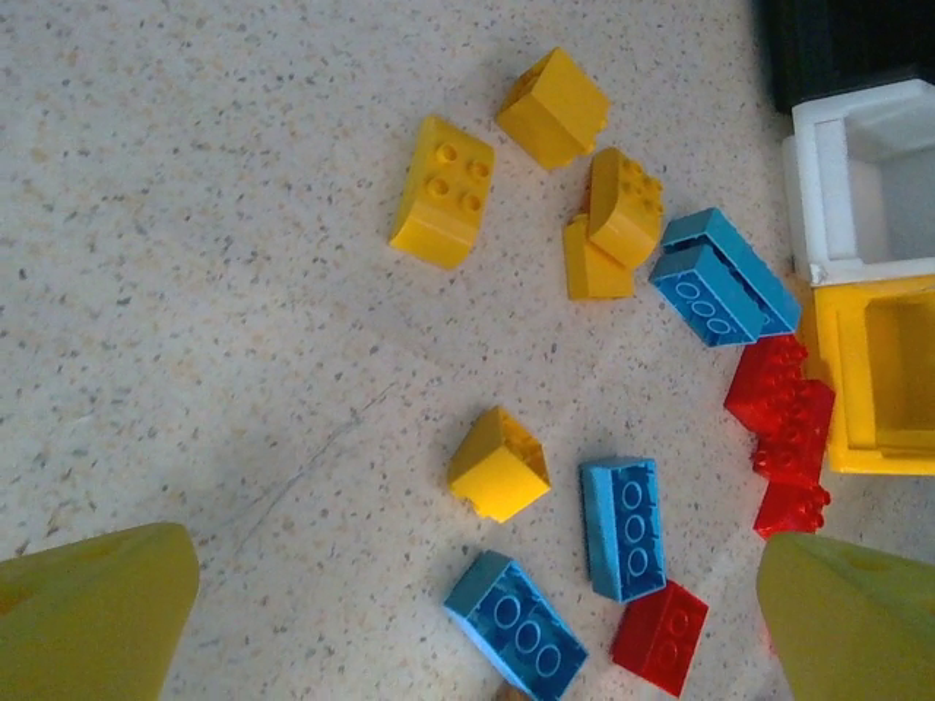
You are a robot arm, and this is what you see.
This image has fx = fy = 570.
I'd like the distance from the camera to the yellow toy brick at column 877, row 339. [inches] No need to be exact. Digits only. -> 16
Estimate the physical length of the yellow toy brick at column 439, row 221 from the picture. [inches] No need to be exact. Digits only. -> 2
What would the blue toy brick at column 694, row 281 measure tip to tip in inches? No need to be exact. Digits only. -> 3
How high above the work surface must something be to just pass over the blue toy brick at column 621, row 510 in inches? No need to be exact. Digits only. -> 1
